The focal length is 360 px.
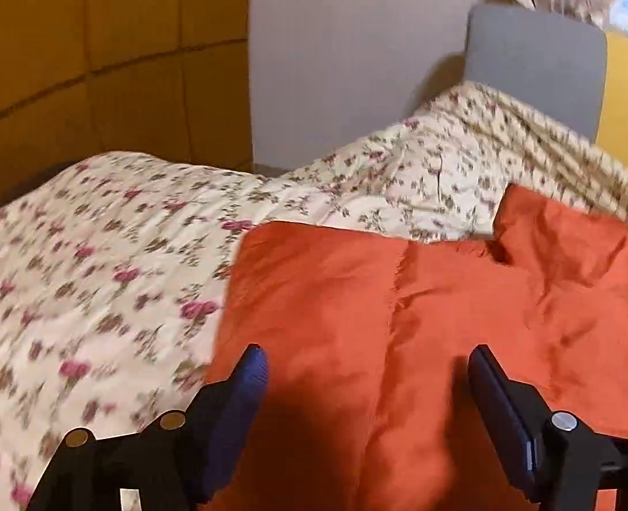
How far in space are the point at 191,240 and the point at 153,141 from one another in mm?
971

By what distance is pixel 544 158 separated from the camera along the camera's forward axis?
2.307 ft

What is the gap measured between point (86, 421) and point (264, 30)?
153.3cm

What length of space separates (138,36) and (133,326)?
1069 mm

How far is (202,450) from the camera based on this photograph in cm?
6.7

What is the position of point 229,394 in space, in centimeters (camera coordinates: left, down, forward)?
(2.3, 3.6, 8.8)

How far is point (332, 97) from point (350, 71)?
0.434 feet

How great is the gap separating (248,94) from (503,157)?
1.163 meters

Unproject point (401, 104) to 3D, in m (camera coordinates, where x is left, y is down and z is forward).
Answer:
(-0.305, -0.558, 1.195)

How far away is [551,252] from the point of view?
22.3 centimetres

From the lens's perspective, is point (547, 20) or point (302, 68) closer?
point (547, 20)

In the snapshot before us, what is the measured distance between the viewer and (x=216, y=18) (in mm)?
1128

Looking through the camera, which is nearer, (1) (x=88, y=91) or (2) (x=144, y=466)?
(2) (x=144, y=466)

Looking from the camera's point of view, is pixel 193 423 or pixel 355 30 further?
pixel 355 30

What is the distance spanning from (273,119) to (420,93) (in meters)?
0.674

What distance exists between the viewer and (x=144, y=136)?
107.1cm

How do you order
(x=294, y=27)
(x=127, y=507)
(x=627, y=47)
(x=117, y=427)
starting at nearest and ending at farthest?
1. (x=127, y=507)
2. (x=117, y=427)
3. (x=627, y=47)
4. (x=294, y=27)

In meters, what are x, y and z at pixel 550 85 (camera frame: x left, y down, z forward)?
(-0.563, -0.431, 0.660)

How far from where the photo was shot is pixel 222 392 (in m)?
0.088

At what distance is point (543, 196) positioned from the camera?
0.239m

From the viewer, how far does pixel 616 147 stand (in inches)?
24.12

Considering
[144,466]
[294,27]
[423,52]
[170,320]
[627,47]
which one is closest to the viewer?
[144,466]

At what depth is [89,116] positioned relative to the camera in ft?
2.778
